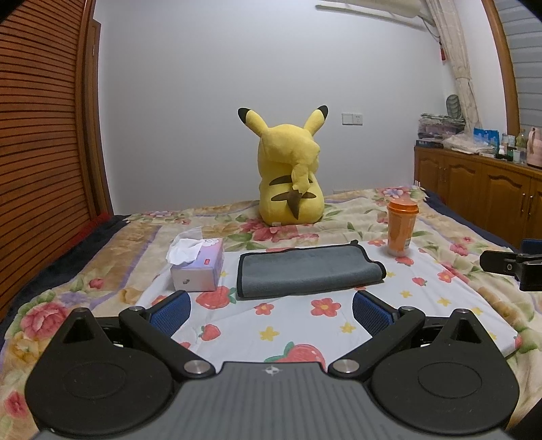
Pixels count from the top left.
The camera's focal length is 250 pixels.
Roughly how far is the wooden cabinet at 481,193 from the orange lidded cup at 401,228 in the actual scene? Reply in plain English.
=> Straight-line distance, the wooden cabinet at 481,193 to the orange lidded cup at 401,228: 1.150 m.
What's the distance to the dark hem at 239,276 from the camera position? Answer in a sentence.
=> Along the camera's viewing axis, the dark hem at 239,276 is 0.506 m out.
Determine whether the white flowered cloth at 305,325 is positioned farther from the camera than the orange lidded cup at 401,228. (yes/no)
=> no
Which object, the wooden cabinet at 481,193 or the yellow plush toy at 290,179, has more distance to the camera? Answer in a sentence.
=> Ranking the wooden cabinet at 481,193 and the yellow plush toy at 290,179 by depth, the farther comes out as the wooden cabinet.
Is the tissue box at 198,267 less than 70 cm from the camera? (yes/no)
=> yes
